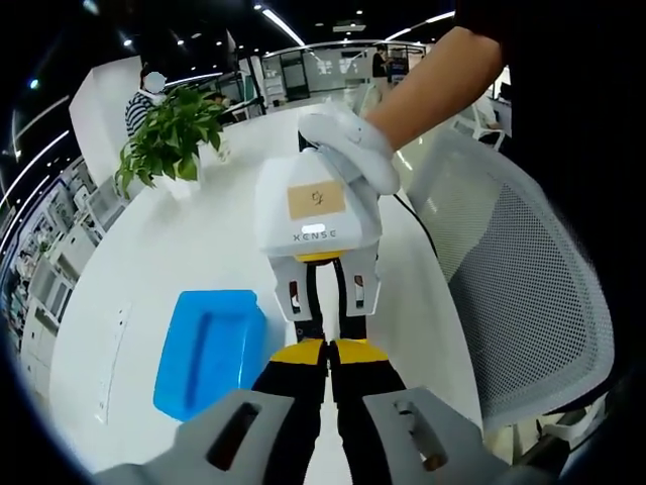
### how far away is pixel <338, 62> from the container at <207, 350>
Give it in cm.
635.4

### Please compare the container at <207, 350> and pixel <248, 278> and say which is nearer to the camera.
container at <207, 350>

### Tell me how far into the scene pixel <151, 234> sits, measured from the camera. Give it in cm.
46.0

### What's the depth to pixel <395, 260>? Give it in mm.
299

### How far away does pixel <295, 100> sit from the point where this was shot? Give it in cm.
499.1

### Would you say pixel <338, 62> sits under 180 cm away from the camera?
No

